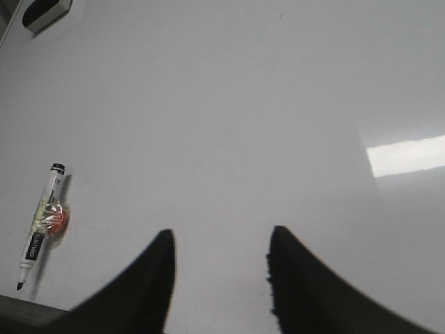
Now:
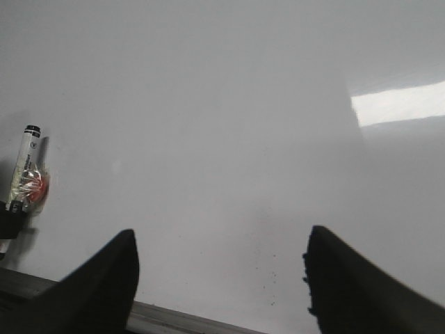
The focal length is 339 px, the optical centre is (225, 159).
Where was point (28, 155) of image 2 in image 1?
[52, 190]
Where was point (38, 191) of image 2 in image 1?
[59, 224]
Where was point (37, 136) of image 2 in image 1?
[62, 173]
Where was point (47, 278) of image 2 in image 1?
[61, 309]
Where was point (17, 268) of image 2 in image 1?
[33, 299]
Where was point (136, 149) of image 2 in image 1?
[151, 185]
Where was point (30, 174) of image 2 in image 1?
[53, 208]
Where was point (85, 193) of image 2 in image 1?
[102, 226]
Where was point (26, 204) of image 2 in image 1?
[46, 236]
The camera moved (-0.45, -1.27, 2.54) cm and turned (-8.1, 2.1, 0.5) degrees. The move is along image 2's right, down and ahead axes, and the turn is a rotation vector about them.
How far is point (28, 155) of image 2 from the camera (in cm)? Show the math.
In image 1: (52, 190)
Lens distortion: small
Without the rotation = (52, 190) rotated by (8.1, -2.1, -0.5) degrees = (37, 144)
Parallax in y = 144 - 155 = -11 px
Pixels from centre = 144 - 159 = -15 px
Depth = (focal length * move down - pixels from centre * move ahead) / parallax = (339 * (-1.27) - (-15) * 2.54) / (-11) = (-430.53 - (-38.1)) / (-11) = -392.43 / (-11) = 35.7 cm
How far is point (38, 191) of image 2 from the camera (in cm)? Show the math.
In image 1: (59, 224)
Lens distortion: small
Without the rotation = (59, 224) rotated by (8.1, -2.1, -0.5) degrees = (47, 178)
Parallax in y = 178 - 191 = -13 px
Pixels from centre = 178 - 159 = 19 px
Depth = (focal length * move down - pixels from centre * move ahead) / parallax = (339 * (-1.27) - 19 * 2.54) / (-13) = (-430.53 - 48.26) / (-13) = -478.79 / (-13) = 36.8 cm
